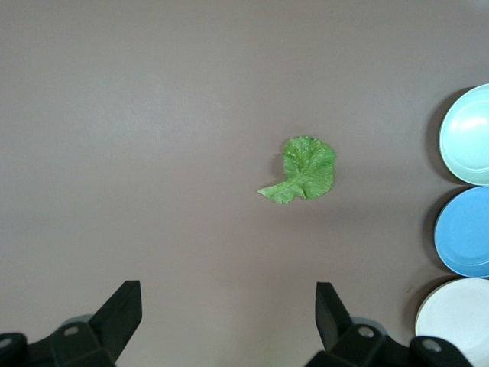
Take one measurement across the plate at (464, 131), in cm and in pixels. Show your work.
Real size ≈ 16.9 cm
Edge pixels: (464, 94), (464, 180)
Size in the image = 180 − 94 = 86 px
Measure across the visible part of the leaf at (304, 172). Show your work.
Real size ≈ 14.4 cm
Edge pixels: (286, 203), (323, 142)
Size in the image = √((323 − 286)² + (203 − 142)²) = 71 px
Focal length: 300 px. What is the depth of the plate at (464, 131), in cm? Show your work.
Depth = focal length × real size / size in the image = 300 × 16.9 / 86 = 59.0 cm
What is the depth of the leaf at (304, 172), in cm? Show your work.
Depth = focal length × real size / size in the image = 300 × 14.4 / 71 = 60.8 cm
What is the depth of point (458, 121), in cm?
58.5
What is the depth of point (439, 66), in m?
0.582
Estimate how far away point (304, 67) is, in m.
0.582
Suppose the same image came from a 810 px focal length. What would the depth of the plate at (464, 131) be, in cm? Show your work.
Depth = focal length × real size / size in the image = 810 × 16.9 / 86 = 159.2 cm
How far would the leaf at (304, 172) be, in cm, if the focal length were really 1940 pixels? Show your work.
Depth = focal length × real size / size in the image = 1940 × 14.4 / 71 = 393.5 cm
